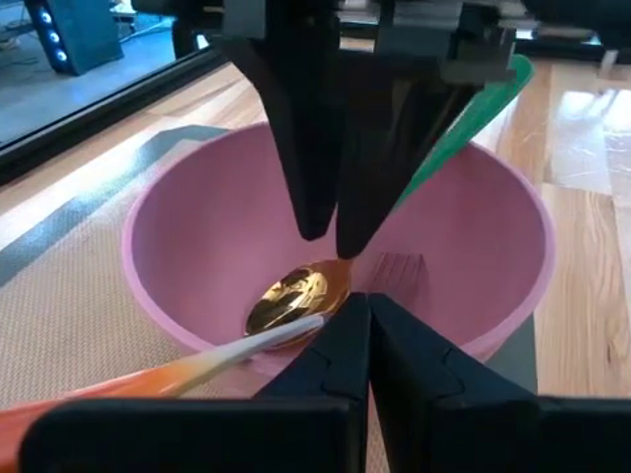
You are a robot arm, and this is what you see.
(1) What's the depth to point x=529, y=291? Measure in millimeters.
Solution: Approximately 126 millimeters.
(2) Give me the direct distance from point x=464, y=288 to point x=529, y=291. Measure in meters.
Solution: I get 0.048 meters.
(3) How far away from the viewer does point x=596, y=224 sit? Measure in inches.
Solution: Close to 10.1 inches.
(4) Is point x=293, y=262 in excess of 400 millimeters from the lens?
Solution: no
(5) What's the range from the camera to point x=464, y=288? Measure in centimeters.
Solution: 17.4 centimeters from the camera.
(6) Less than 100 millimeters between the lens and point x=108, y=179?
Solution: no
